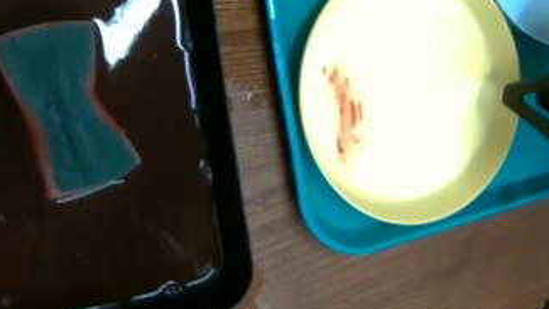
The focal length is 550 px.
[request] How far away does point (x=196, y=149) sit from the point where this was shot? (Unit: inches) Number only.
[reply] 14
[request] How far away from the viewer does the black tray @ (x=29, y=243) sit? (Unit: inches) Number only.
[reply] 12
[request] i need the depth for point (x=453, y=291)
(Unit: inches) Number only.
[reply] 17
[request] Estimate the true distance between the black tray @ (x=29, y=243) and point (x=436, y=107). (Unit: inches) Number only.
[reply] 12
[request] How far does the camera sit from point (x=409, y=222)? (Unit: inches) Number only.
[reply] 16
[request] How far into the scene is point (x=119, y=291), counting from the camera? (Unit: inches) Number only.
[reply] 13
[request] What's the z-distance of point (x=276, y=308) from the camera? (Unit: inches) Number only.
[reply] 15
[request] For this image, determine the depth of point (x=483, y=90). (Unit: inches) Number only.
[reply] 17
